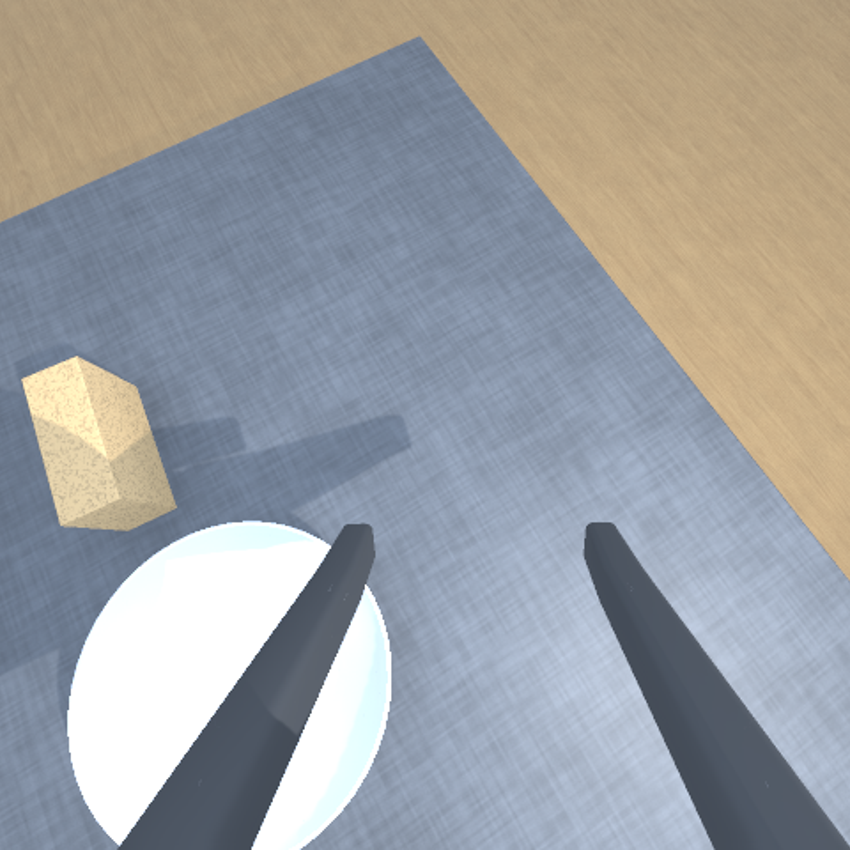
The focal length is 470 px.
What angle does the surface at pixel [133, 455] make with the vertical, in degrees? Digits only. 0
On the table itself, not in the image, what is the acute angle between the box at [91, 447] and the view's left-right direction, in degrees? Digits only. 65
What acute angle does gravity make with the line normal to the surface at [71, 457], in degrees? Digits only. 0
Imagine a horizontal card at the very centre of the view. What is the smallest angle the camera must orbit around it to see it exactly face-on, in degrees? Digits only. 16
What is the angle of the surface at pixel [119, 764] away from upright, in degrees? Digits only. 38
